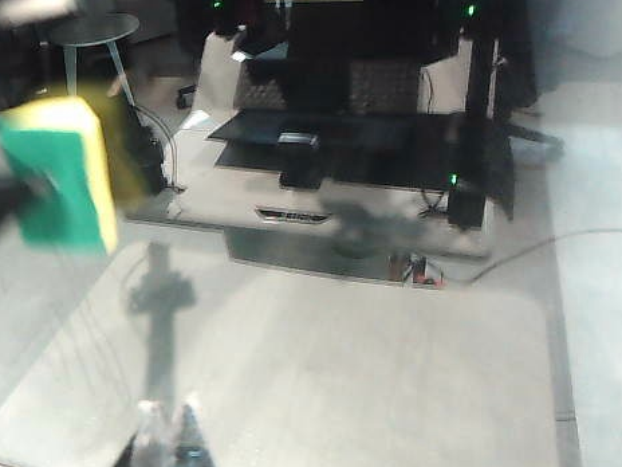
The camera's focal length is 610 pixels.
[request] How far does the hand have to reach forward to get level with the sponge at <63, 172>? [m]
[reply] That'd be 0.316 m.
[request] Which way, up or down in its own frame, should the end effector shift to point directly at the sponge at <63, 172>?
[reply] It's down.
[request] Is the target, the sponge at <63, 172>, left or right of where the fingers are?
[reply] The answer is left.
